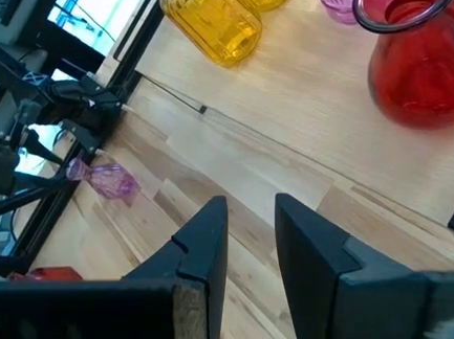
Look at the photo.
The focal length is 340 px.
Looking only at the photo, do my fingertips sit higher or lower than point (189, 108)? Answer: Lower
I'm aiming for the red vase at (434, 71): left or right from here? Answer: Right
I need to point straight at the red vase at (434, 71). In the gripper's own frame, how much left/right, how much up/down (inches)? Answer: 3.8 in right, 1.3 in up
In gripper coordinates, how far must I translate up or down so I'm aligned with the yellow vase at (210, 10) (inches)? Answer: 2.6 in up
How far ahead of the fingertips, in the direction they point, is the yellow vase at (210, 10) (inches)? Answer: About 8.7 in
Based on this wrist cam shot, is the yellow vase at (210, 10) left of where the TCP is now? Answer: Yes
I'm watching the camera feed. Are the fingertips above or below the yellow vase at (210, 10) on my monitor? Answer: Below
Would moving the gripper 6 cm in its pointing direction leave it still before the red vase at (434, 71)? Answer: Yes
